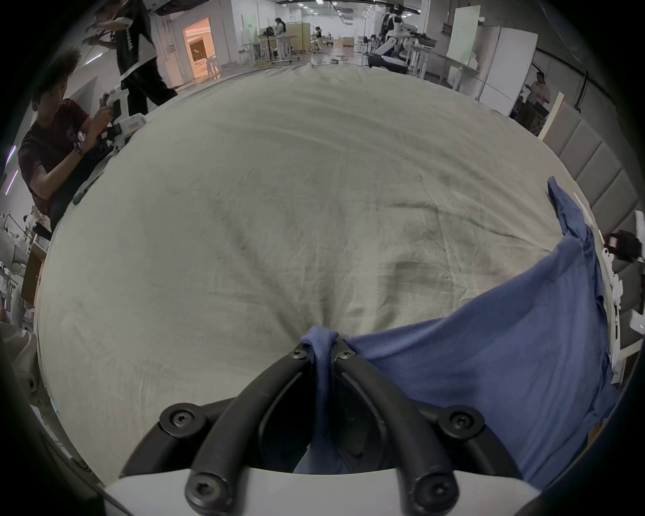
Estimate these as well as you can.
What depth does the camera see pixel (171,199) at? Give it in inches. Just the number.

5.9

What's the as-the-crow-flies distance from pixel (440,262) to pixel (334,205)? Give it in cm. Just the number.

8.7

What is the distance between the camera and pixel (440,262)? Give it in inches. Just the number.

4.6

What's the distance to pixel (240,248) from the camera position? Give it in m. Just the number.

0.122

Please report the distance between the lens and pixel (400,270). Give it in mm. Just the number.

115

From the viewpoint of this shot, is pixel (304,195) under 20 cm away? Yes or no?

yes

